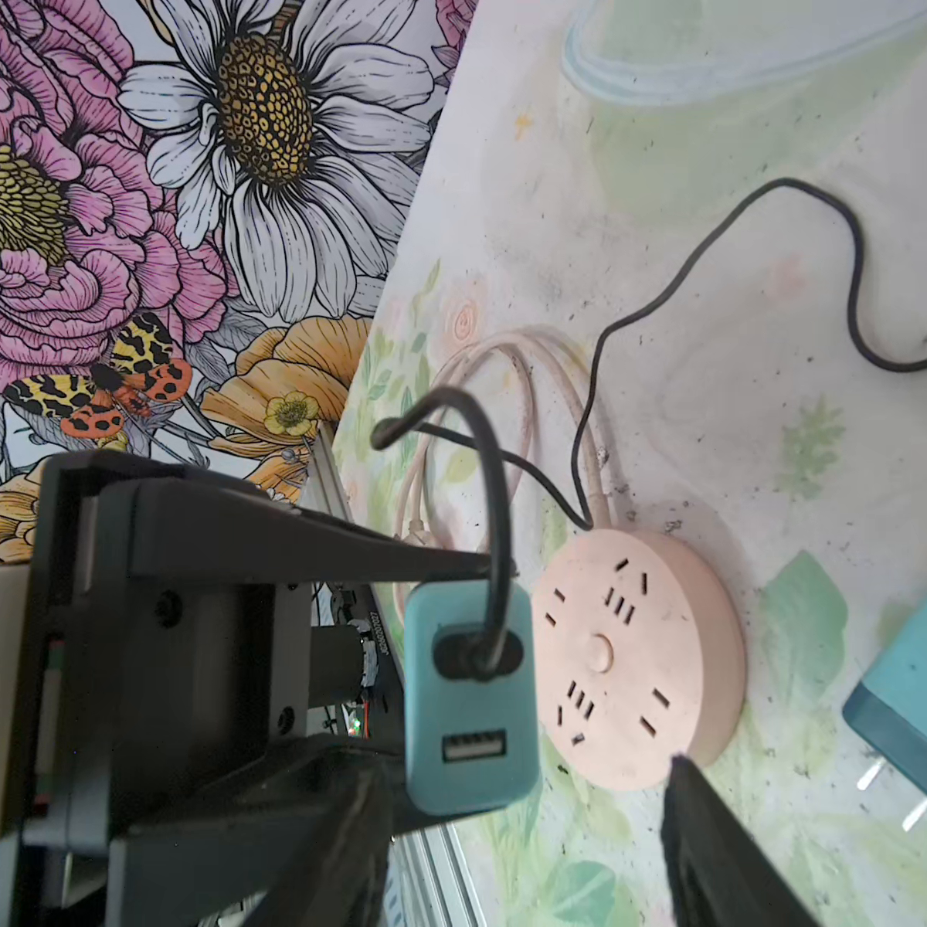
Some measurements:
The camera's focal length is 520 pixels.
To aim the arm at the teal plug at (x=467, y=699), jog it 12 millimeters to the left and 6 millimeters up.
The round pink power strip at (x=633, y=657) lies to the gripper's right.
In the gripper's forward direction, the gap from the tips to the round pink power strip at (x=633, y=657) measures 97 millimeters.
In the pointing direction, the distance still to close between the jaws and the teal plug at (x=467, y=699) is 12 millimeters.
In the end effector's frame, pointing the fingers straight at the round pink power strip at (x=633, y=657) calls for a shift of 42 millimeters to the right and 65 millimeters down.
